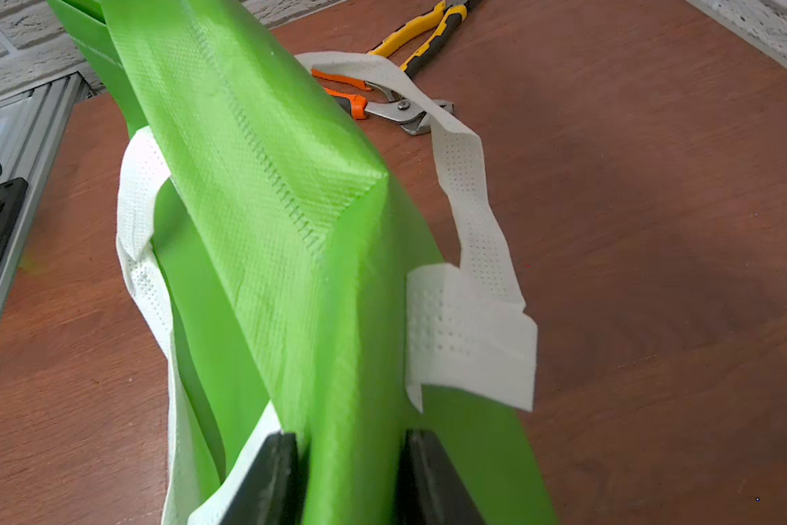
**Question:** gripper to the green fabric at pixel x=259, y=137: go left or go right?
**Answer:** It's left for the green fabric at pixel x=259, y=137.

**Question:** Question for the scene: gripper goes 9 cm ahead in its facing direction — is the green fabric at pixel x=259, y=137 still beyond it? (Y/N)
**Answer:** N

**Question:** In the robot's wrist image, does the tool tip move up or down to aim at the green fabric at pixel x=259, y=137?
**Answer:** I'd say up.

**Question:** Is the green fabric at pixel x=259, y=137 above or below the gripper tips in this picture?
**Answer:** The green fabric at pixel x=259, y=137 appears above the gripper tips in the picture.

